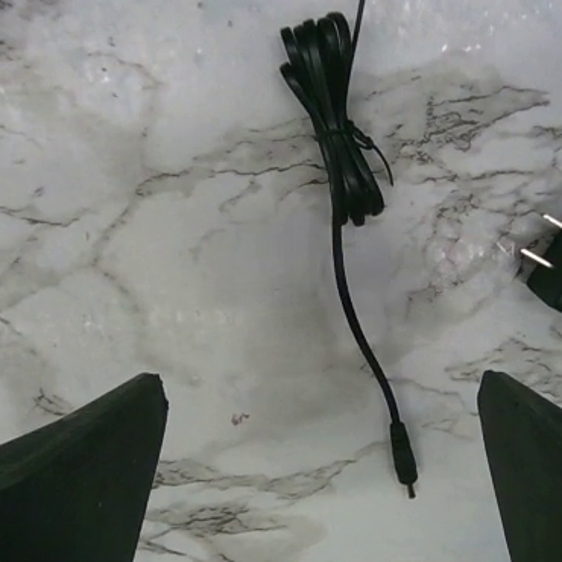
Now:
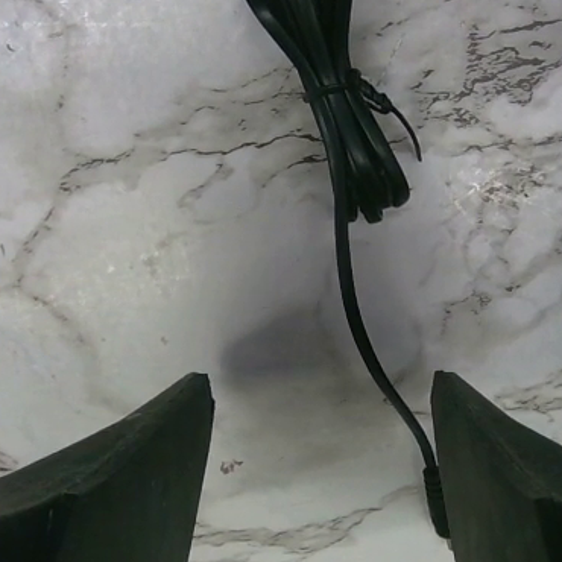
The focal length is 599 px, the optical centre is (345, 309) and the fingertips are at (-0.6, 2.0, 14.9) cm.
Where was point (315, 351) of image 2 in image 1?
[311, 325]
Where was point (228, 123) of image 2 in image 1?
[260, 153]
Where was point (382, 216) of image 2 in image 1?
[364, 221]
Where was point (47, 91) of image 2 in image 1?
[136, 125]
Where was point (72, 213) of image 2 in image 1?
[142, 211]
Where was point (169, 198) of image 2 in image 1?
[213, 204]
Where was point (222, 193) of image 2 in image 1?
[252, 203]
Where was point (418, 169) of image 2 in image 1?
[391, 192]
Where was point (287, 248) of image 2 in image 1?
[296, 245]
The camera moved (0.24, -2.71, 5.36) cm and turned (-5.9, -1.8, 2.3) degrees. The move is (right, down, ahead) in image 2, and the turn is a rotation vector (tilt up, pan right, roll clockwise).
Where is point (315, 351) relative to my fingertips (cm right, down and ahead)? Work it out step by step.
Same point in image 1: (311, 325)
Lens distortion: small
Without the rotation = (311, 325) rotated by (5.9, 1.8, -2.3) degrees = (329, 264)
Disparity in y = 264 − 351 = -87 px
Pixels from centre = 264 − 309 = -45 px
Depth = (focal length × move down − pixels from centre × move ahead) ÷ disparity = (599 × (-2.71) − (-45) × 5.36) ÷ (-87) = (-1623.29 − (-241.2)) ÷ (-87) = -1382.09 ÷ (-87) = 15.9 cm
Right of the camera = (x − centre x) × depth ÷ focal length = (315 − 345) × 15.9 ÷ 599 = -0.8 cm
Down from the camera = (y − centre y) × depth ÷ focal length = (351 − 309) × 15.9 ÷ 599 = 1.1 cm
From the fingertips = (right, down, depth) − fingertips = (-0.8, 1.1, 15.9) − (-0.6, 2.0, 14.9) = (-0.2, -0.9, 1.0) cm
Between the fingers? maybe
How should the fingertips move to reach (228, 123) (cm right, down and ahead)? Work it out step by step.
Same point in image 1: (260, 153)
Lens distortion: small
Without the rotation = (260, 153) rotated by (5.9, 1.8, -2.3) degrees = (269, 89)
Disparity in x = 269 − 228 = 41 px
Pixels from centre = 269 − 345 = -76 px
Depth = (focal length × move right − pixels from centre × move ahead) ÷ disparity = (599 × 0.24 − (-76) × 5.36) ÷ 41 = (143.76 − (-407.36)) ÷ 41 = 551.12 ÷ 41 = 13.4 cm
Right of the camera = (x − centre x) × depth ÷ focal length = (228 − 345) × 13.4 ÷ 599 = -2.6 cm
Down from the camera = (y − centre y) × depth ÷ focal length = (123 − 309) × 13.4 ÷ 599 = -4.2 cm
From the fingertips = (right, down, depth) − fingertips = (-2.6, -4.2, 13.4) − (-0.6, 2.0, 14.9) = (-2.0, -6.2, -1.5) cm
Between the fingers? no
